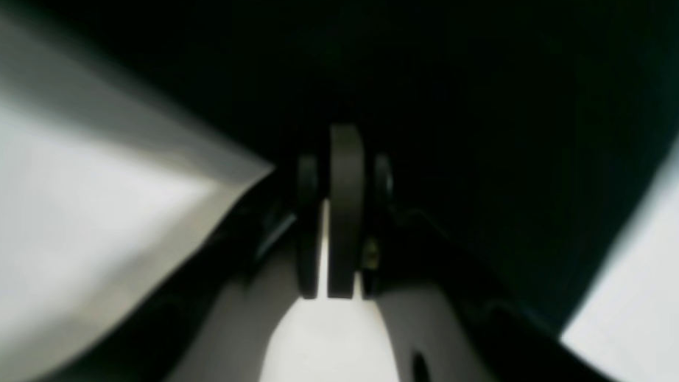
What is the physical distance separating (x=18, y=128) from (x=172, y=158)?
37 millimetres

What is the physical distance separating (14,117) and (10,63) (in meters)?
0.013

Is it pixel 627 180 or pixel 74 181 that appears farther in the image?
pixel 627 180

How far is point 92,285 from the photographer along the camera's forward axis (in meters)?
0.105

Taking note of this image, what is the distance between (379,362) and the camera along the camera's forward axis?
0.125m

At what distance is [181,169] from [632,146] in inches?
6.44

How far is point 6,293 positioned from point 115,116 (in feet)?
0.173

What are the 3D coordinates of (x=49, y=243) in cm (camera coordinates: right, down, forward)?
(-7.5, 1.4, 10.2)

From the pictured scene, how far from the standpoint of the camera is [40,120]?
0.100m

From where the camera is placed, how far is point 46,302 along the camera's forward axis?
10.3 cm

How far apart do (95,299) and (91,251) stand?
0.042 feet

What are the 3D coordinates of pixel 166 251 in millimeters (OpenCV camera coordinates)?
(-47, 17, 109)

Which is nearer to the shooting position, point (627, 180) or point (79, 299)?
point (79, 299)

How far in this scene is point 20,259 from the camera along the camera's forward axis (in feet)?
0.331

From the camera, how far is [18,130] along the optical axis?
0.324 ft

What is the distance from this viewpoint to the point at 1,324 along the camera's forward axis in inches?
3.99

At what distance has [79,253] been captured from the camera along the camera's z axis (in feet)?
0.341

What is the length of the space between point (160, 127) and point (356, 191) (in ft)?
0.183

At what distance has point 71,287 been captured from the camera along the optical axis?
104 mm

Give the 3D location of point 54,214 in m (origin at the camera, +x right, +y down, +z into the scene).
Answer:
(-0.074, 0.006, 0.102)
